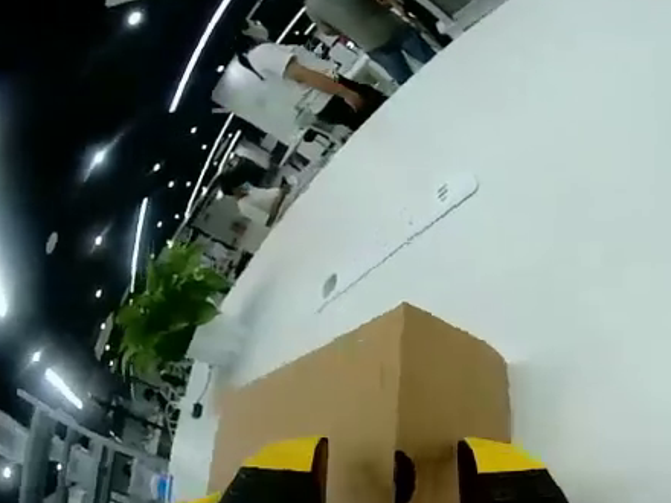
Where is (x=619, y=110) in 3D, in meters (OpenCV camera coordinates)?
(0.220, -0.129, 0.165)

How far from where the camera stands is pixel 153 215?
5.414 meters

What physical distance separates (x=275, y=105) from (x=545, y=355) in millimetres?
6086

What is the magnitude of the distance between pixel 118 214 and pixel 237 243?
2567 millimetres

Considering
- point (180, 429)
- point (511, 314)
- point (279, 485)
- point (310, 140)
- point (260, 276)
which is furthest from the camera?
point (310, 140)

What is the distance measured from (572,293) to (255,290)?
2.815 feet

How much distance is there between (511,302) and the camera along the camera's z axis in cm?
18.7

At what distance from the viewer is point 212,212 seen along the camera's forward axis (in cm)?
626.6

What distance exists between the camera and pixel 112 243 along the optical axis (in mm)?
4635

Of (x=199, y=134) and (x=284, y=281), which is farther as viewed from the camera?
(x=199, y=134)

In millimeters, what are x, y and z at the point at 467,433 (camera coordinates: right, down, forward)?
(56, 79, 114)

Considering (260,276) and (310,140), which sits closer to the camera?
(260,276)

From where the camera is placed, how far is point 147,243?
18.157 feet

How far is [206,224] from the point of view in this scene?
6.316 m

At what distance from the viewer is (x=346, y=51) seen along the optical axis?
4799 mm

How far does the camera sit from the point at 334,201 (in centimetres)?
66.5

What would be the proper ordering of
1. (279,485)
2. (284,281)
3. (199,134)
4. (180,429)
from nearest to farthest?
1. (279,485)
2. (284,281)
3. (180,429)
4. (199,134)

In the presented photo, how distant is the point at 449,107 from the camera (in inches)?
17.42

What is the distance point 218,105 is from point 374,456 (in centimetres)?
640.0

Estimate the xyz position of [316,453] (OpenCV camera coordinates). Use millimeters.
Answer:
(-8, 67, 92)

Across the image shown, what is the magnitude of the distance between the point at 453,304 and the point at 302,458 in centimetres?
18.3

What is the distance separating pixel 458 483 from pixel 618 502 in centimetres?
8.4

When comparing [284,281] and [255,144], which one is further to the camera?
[255,144]
